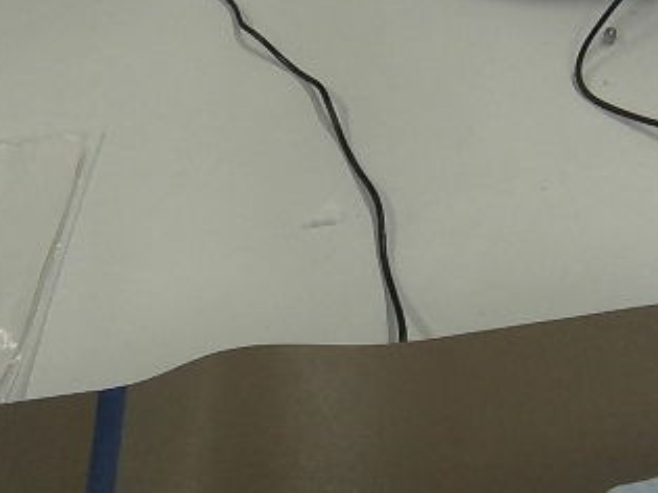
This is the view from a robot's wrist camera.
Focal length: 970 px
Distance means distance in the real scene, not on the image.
The distance of pixel (569, 456) from pixel (393, 30) is about 360mm.
Relative to the camera, pixel (21, 141) is deeper than pixel (569, 456) by 310mm.
Measured from the camera, pixel (151, 397) is 322mm away.
The distance from the camera to pixel (393, 30) is 585mm.
The distance between the lens and pixel (5, 21) is 680mm.
The actual distance between pixel (151, 397) and pixel (21, 141) is close to 319mm.
